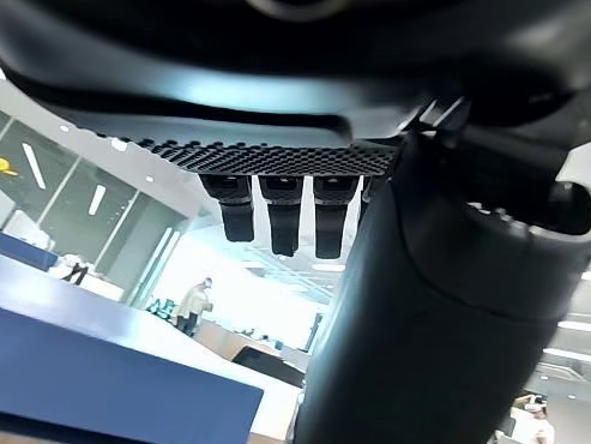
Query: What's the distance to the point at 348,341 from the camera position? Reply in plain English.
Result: The estimated depth of the point at 348,341 from the camera is 6.5 cm.
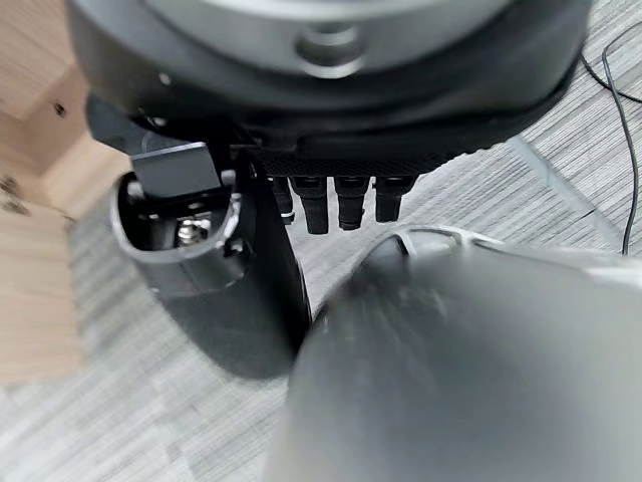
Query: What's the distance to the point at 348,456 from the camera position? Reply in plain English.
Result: The estimated depth of the point at 348,456 from the camera is 7.1 cm.
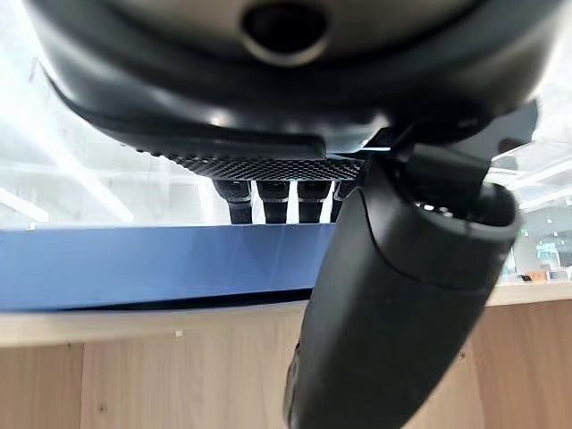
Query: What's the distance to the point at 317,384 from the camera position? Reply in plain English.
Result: The estimated depth of the point at 317,384 from the camera is 6.8 cm.
